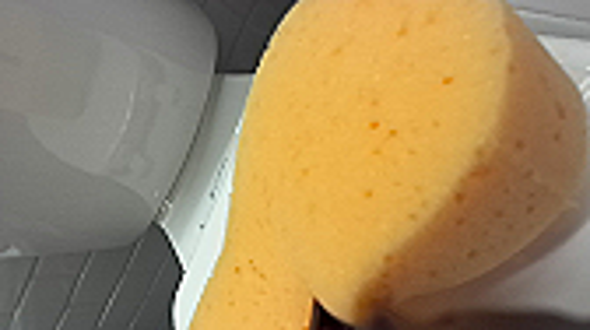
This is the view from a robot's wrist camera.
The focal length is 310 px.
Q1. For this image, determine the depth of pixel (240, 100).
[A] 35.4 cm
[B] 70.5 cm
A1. [A] 35.4 cm

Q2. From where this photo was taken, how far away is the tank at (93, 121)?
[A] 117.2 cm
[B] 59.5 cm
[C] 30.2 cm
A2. [C] 30.2 cm

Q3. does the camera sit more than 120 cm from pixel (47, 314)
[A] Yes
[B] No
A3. [B] No

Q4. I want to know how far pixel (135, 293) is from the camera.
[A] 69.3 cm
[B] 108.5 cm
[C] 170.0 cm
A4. [A] 69.3 cm

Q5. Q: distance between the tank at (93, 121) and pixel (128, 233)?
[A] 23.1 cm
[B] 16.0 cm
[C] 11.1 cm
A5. [B] 16.0 cm

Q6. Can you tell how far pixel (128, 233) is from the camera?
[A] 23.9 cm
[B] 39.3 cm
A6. [B] 39.3 cm

